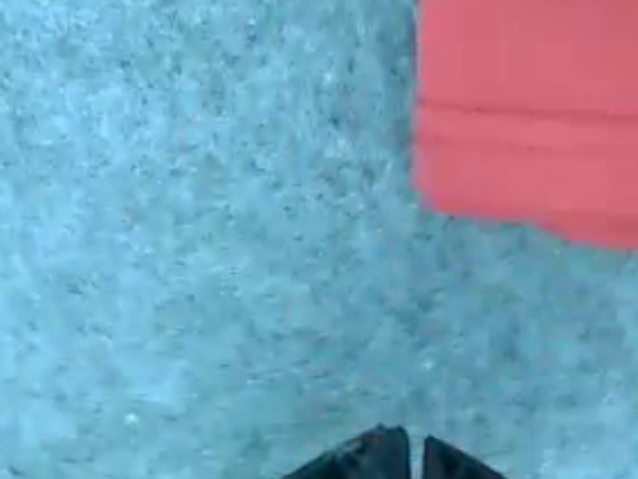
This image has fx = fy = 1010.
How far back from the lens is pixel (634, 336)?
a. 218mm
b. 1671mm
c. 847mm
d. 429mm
a
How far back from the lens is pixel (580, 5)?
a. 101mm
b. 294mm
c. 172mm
c
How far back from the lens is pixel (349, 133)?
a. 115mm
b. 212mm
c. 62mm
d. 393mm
b
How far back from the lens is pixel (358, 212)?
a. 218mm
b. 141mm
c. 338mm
a
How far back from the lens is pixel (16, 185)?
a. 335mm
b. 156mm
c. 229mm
c
